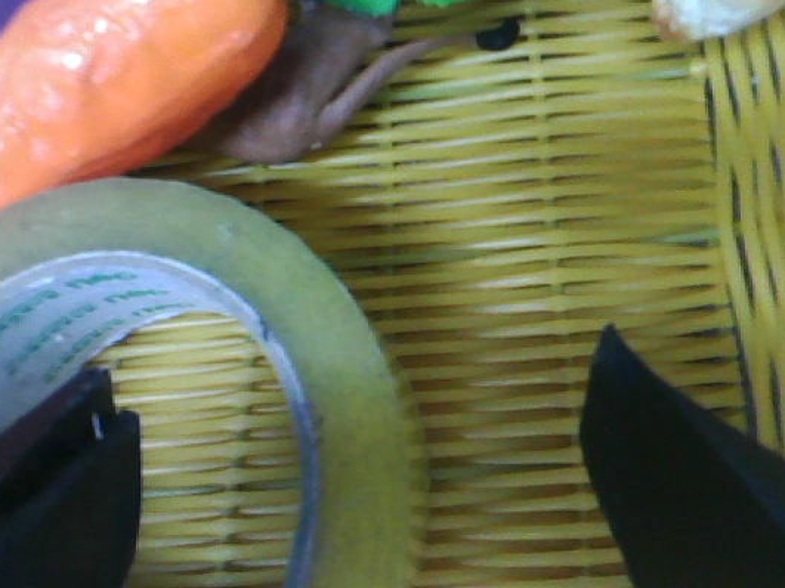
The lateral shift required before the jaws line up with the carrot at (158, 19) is 37 mm left.
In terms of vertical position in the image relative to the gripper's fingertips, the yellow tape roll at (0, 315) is further up.
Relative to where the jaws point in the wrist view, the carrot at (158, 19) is 57 mm up.
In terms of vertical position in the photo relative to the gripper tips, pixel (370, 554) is further down.
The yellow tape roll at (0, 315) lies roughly 73 mm from the fingertips.
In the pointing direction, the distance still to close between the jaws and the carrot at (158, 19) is 41 mm.
